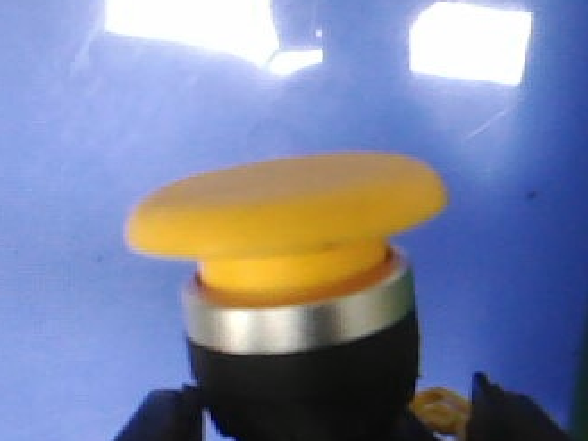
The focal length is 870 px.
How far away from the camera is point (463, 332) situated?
0.752 feet

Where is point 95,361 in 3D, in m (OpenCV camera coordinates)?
(-0.055, 0.039, 0.245)

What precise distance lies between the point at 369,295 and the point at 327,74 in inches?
4.73

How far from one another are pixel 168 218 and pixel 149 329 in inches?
5.45

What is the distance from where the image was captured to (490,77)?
21.3 centimetres

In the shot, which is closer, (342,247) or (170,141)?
(342,247)

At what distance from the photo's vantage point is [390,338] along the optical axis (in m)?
0.110

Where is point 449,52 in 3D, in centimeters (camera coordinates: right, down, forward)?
(3.8, -4.1, 21.3)

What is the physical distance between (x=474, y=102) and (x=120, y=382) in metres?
0.123

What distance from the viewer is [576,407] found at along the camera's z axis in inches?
6.90

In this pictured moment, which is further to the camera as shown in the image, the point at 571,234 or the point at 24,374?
the point at 24,374

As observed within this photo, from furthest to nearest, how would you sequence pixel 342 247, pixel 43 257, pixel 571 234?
pixel 43 257, pixel 571 234, pixel 342 247

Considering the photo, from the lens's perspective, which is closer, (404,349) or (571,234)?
(404,349)

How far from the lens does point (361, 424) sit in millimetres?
109

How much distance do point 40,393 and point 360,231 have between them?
6.56 inches

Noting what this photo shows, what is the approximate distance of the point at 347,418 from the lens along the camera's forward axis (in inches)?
4.24

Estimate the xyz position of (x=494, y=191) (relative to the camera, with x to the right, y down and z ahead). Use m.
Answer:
(0.050, -0.007, 0.219)

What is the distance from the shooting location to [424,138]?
0.719 feet

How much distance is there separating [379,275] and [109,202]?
0.447 ft

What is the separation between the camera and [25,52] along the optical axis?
227mm

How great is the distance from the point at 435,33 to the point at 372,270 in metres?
0.114

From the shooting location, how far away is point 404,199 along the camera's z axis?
0.115m

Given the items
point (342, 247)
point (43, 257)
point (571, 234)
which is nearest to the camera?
point (342, 247)
